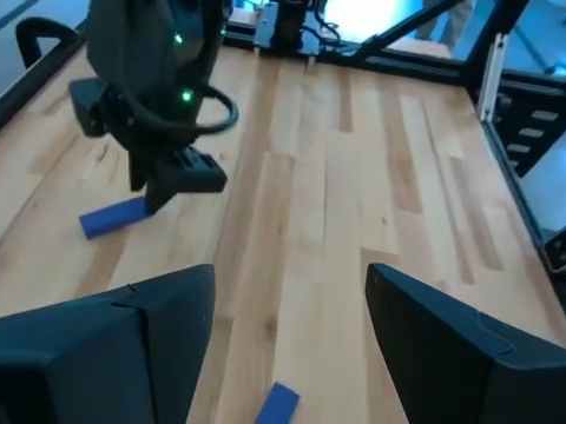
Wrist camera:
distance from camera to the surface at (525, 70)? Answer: 812 mm
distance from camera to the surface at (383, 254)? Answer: 463 mm
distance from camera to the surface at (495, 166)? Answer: 621 mm
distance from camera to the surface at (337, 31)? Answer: 767 mm
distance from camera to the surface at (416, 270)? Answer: 456 mm
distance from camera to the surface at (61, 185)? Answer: 446 mm
